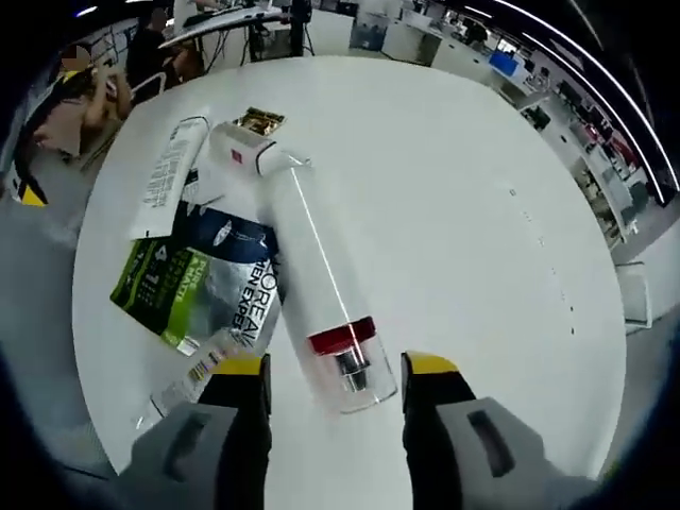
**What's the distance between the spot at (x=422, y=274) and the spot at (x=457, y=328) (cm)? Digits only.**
5.6

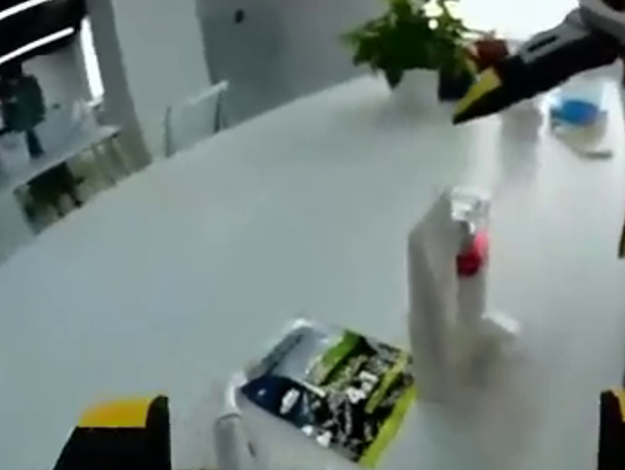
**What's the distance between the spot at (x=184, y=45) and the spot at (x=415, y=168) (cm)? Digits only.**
245.9

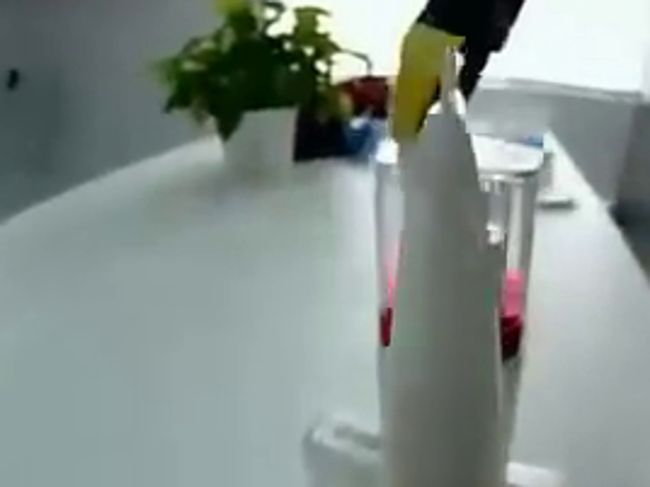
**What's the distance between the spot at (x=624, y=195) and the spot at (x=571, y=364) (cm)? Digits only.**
127.0

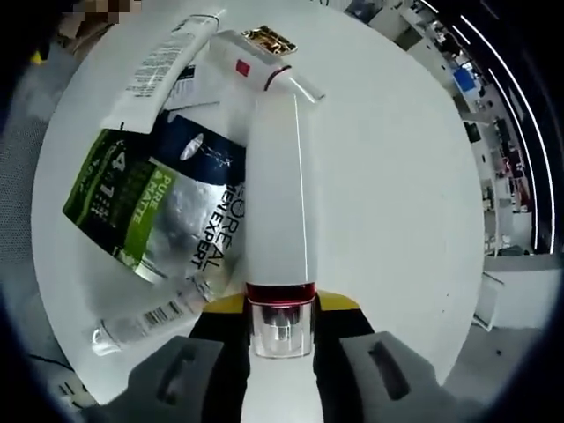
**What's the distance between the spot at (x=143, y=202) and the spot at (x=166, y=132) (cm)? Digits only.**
5.2

